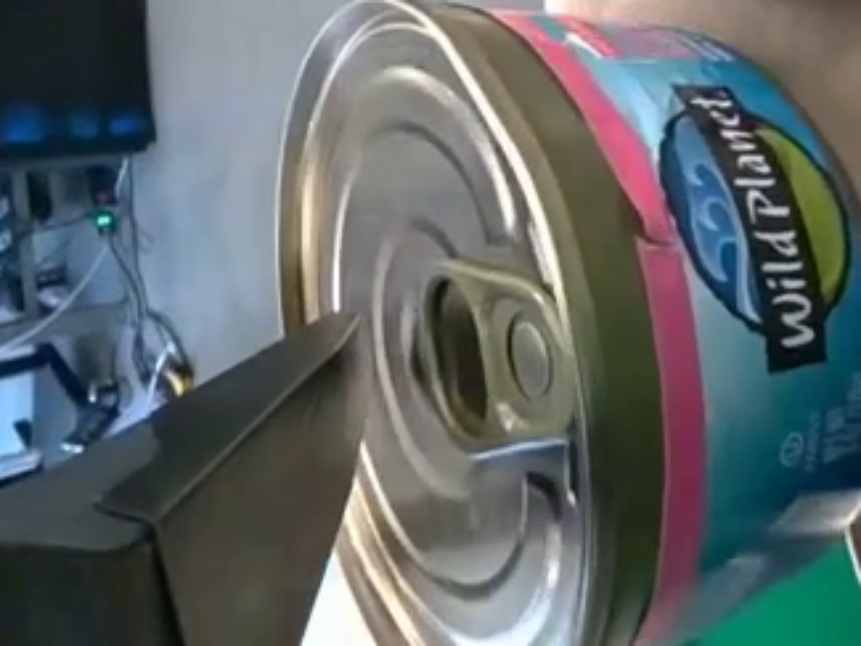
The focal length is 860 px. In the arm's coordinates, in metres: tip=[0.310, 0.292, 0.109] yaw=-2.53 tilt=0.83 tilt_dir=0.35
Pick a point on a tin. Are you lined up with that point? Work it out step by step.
Tin: pixel (586, 329)
Where the gripper would land, going straight down: (618, 353)
Gap right in the image ≈ 0.013 m (measured parallel to the ground, though from here the point appears left of the landing spot)
Gap up in the image ≈ 0.009 m
Image right, in the arm's axes = (cos(yaw), sin(yaw)) = (cos(-2.53), sin(-2.53)) = (-0.819, -0.574)
Image up, in the arm's axes = (-sin(yaw), cos(yaw)) = (0.574, -0.819)
Move = gap right × image right + gap up × image up = 0.013 × (-0.819, -0.574) + 0.009 × (0.574, -0.819) = (-0.005, -0.015) m
Goal = tip + move = (0.310, 0.292) + (-0.005, -0.015) = (0.305, 0.277) m
Distance to move = √((-0.005)² + (-0.015)²) = 0.016 m
Lined up (within 0.02 m)? 0.016 < 0.02, so yes
